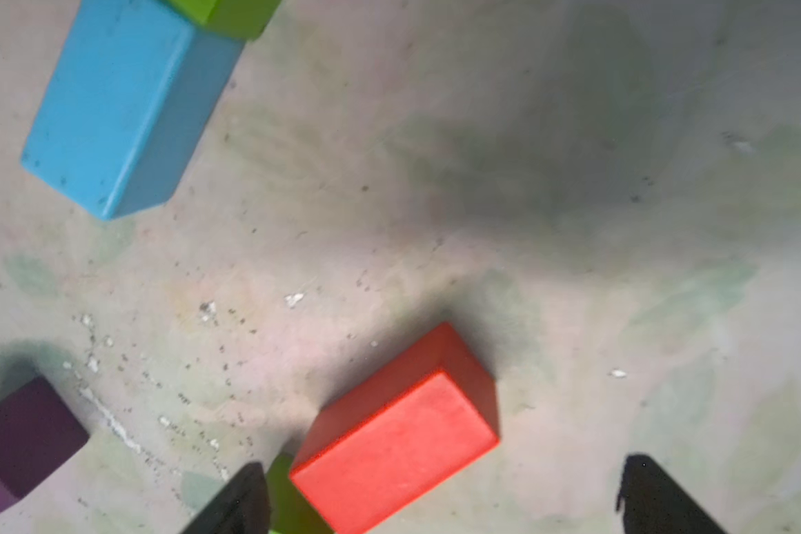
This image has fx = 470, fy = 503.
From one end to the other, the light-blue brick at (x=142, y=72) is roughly 6 cm.
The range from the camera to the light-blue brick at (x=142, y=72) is 12 cm.
